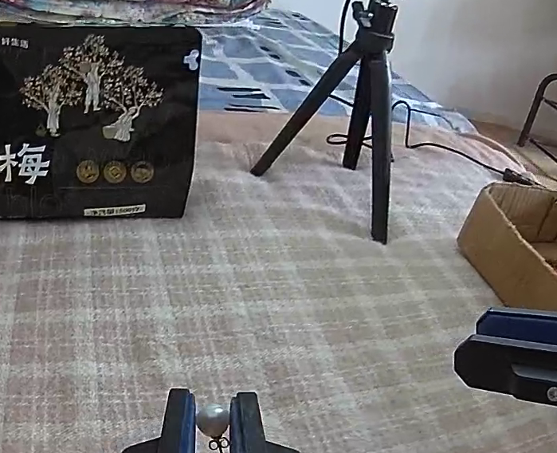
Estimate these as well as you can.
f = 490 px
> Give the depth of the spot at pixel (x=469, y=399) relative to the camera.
28.2 cm
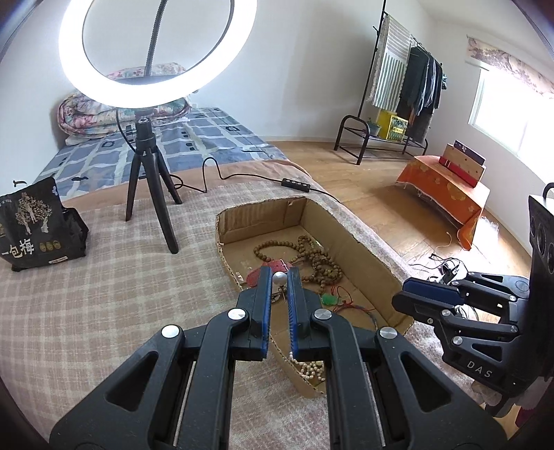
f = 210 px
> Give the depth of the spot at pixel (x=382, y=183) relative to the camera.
148.8 cm
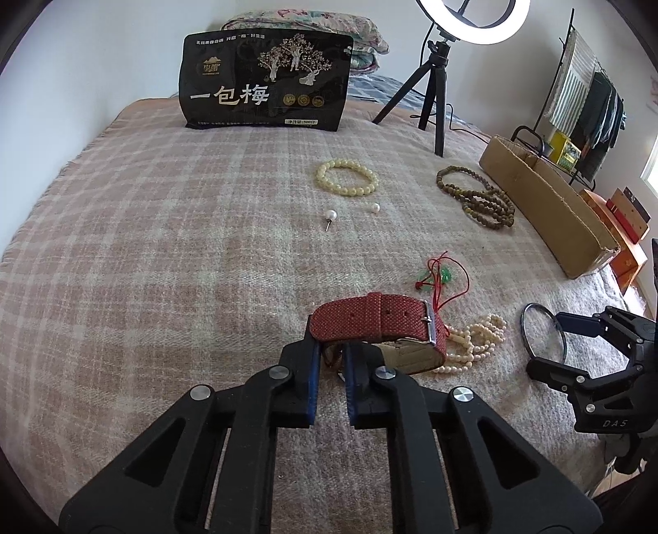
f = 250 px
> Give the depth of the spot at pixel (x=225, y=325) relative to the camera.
12.5 cm
